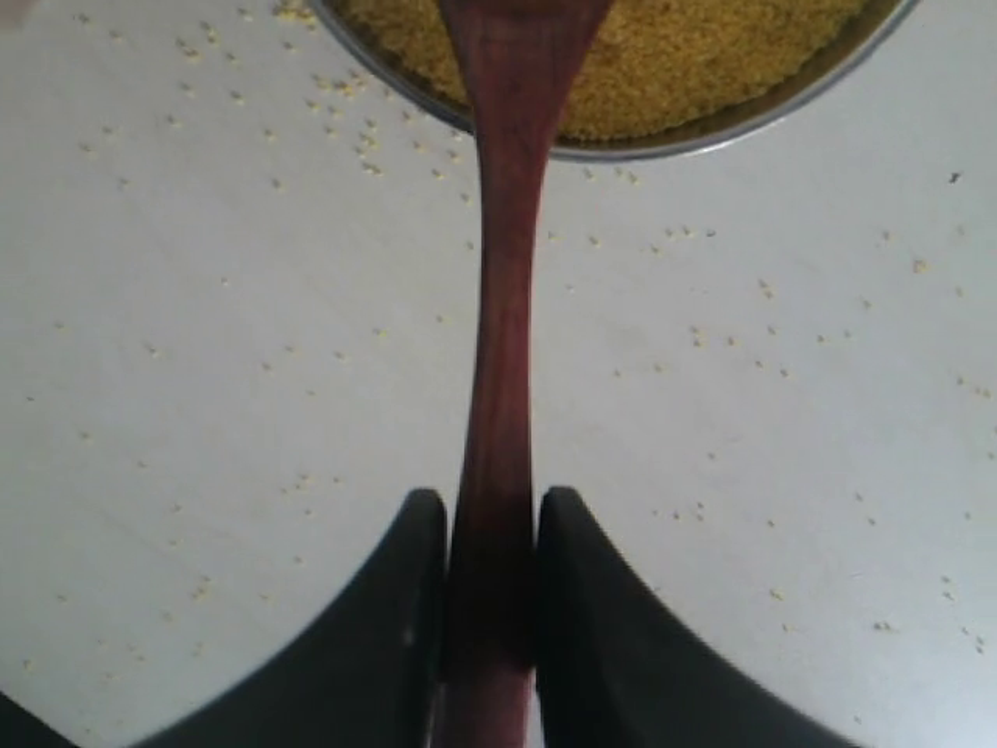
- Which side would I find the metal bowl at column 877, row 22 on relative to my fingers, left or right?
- right
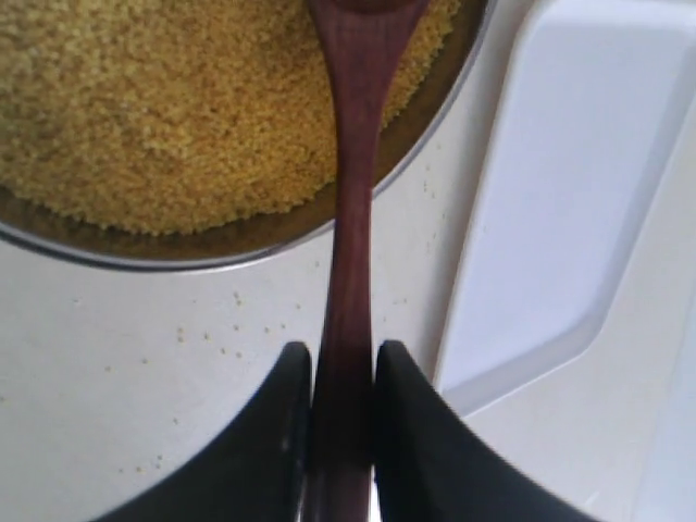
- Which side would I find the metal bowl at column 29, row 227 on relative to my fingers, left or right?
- left
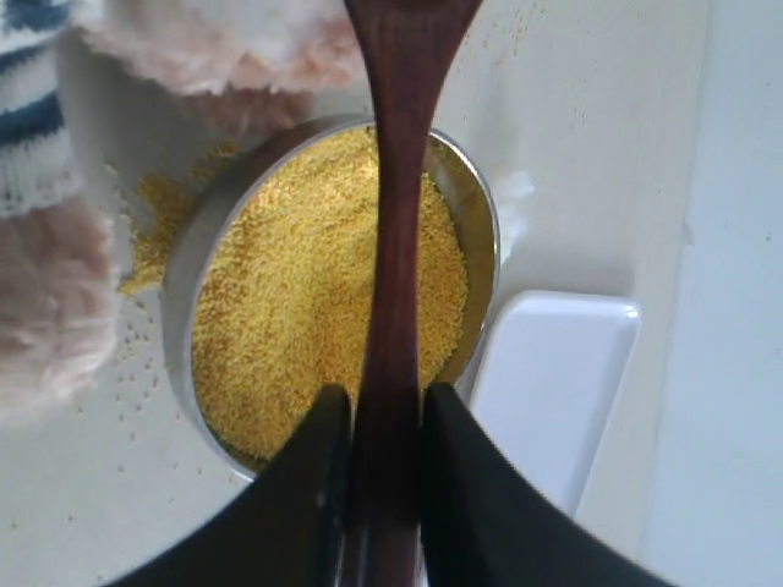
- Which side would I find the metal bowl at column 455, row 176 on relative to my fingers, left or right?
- right
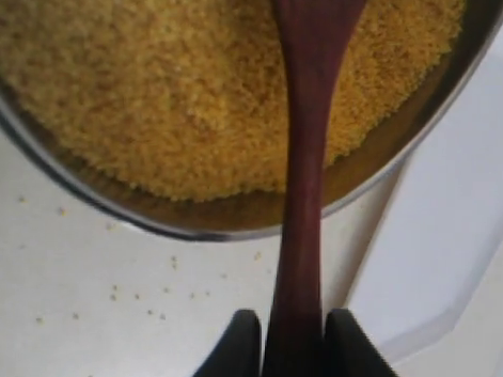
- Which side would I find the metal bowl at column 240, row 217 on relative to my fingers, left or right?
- left
